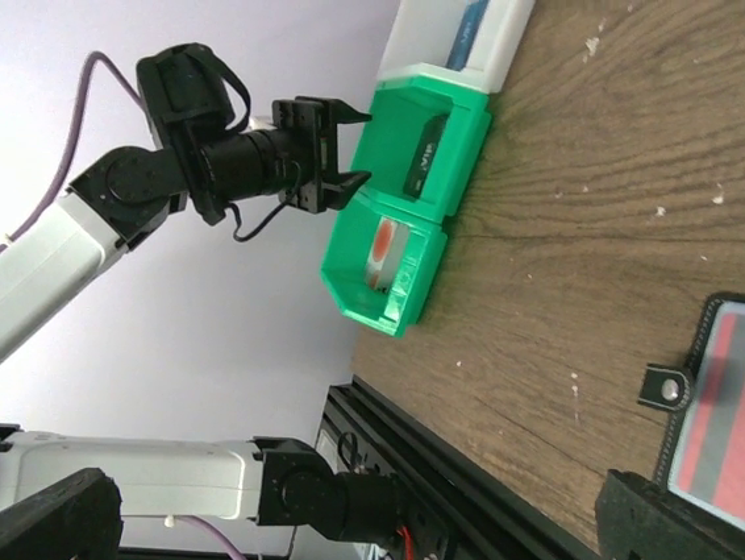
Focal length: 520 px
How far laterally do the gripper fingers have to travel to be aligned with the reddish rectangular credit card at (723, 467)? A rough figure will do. Probably 0.16 m to the right.
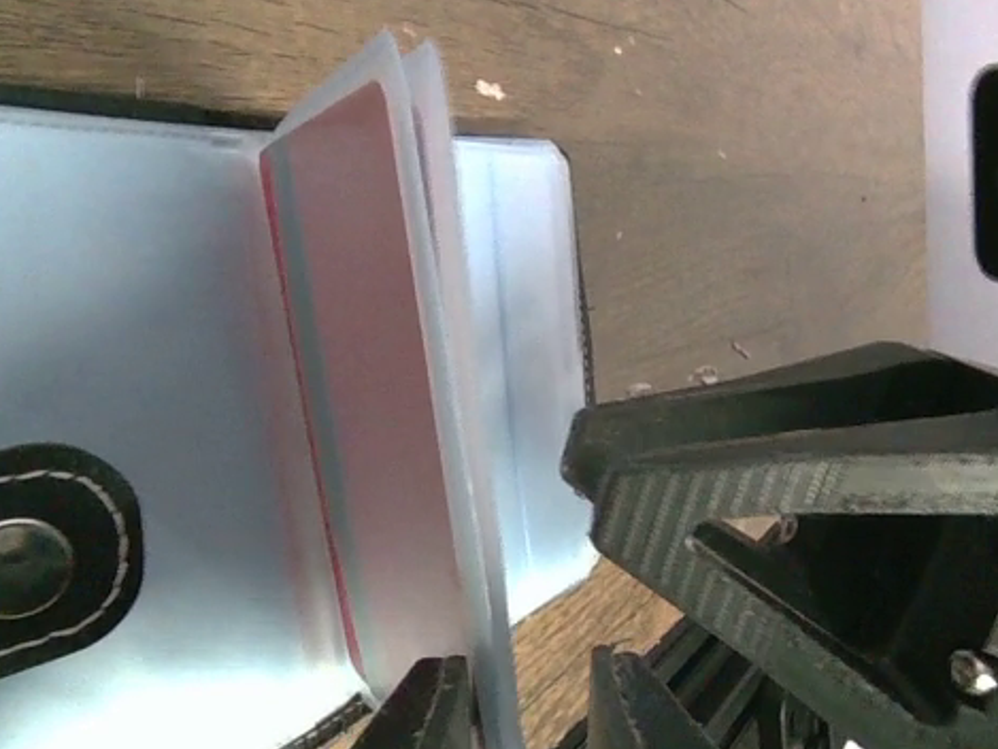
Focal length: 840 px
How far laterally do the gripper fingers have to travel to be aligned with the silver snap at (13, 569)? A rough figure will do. Probably 0.05 m to the left.
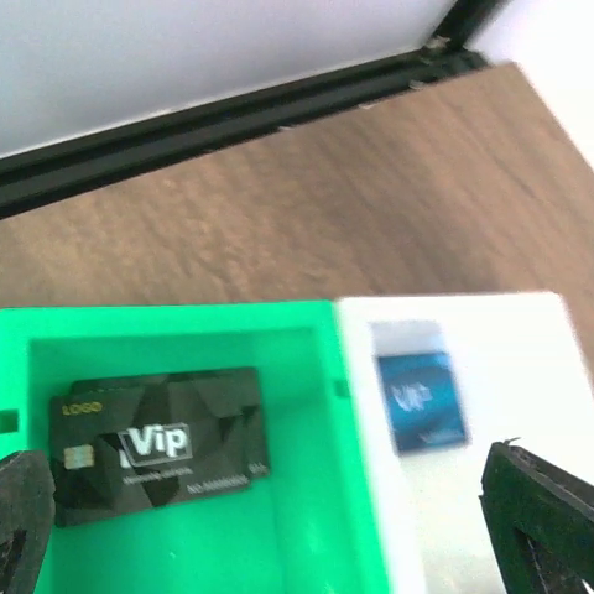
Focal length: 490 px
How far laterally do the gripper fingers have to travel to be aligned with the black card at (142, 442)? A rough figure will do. Probably 0.06 m to the left.
